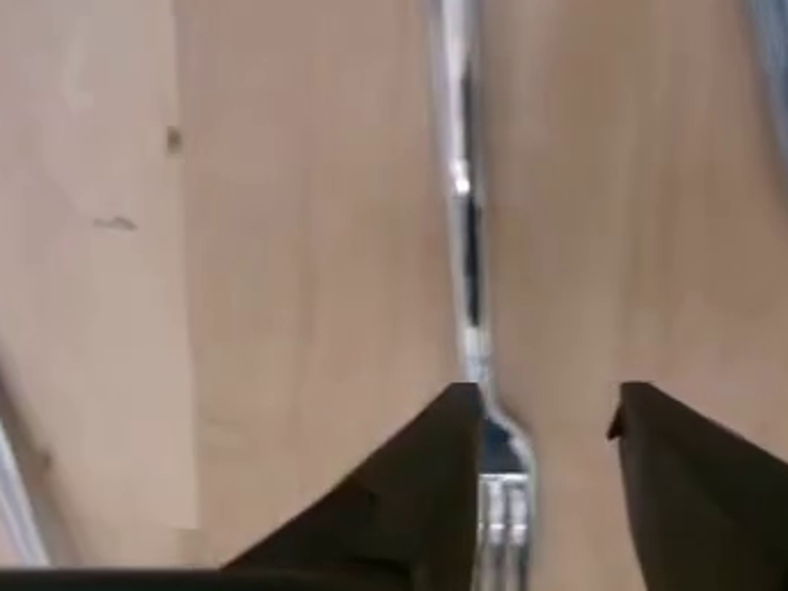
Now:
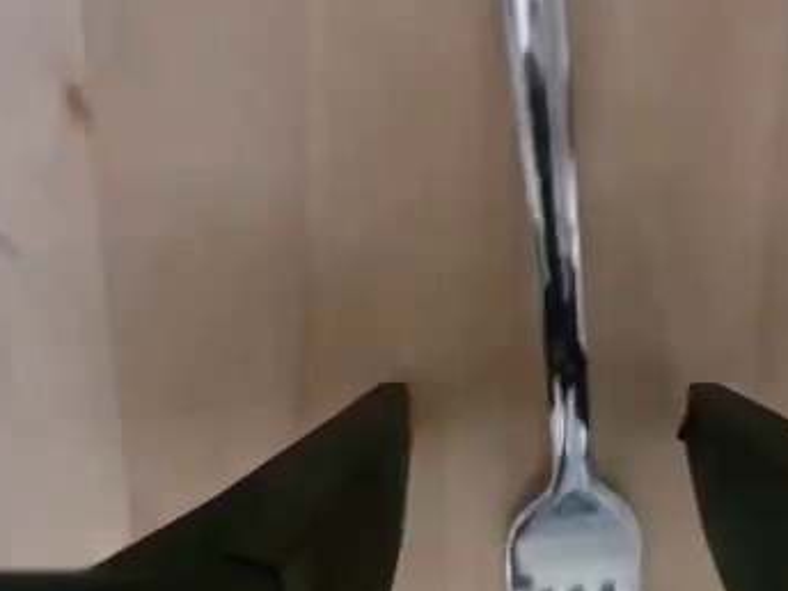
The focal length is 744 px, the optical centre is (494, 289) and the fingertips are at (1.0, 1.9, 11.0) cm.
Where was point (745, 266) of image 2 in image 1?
[612, 266]
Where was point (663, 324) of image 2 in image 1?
[551, 300]
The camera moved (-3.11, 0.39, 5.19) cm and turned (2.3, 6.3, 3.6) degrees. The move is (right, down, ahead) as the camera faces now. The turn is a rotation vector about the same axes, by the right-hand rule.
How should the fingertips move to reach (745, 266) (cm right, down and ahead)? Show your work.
Match in image 1: (612, 266)
Lens distortion: small
With the camera's turn undone = (612, 266) rotated by (-2.3, -6.3, -3.6) degrees = (529, 291)
Disparity in x = 529 - 745 = -216 px
Pixels from centre = 529 - 494 = 35 px
Depth = (focal length * move right - pixels from centre * move ahead) / disparity = (744 * (-3.11) - 35 * 5.19) / (-216) = (-2313.84 - 181.65) / (-216) = -2495.49 / (-216) = 11.6 cm
Right of the camera = (x - centre x) * depth / focal length = (745 - 494) * 11.6 / 744 = 3.9 cm
Down from the camera = (y - centre y) * depth / focal length = (266 - 289) * 11.6 / 744 = -0.4 cm
From the fingertips = (right, down, depth) - fingertips = (3.9, -0.4, 11.6) - (1.0, 1.9, 11.0) = (2.9, -2.3, 0.6) cm
Between the fingers? no
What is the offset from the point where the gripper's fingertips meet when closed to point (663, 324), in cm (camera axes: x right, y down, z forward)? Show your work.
Match in image 1: (551, 300)
Lens distortion: small
With the camera's turn undone = (551, 300) rotated by (-2.3, -6.3, -3.6) degrees = (471, 329)
Disparity in x = 471 - 663 = -192 px
Pixels from centre = 471 - 494 = -23 px
Depth = (focal length * move right - pixels from centre * move ahead) / disparity = (744 * (-3.11) - (-23) * 5.19) / (-192) = (-2313.84 - (-119.37)) / (-192) = -2194.47 / (-192) = 11.4 cm
Right of the camera = (x - centre x) * depth / focal length = (663 - 494) * 11.4 / 744 = 2.6 cm
Down from the camera = (y - centre y) * depth / focal length = (324 - 289) * 11.4 / 744 = 0.5 cm
From the fingertips = (right, down, depth) - fingertips = (2.6, 0.5, 11.4) - (1.0, 1.9, 11.0) = (1.6, -1.4, 0.4) cm
Between the fingers? maybe
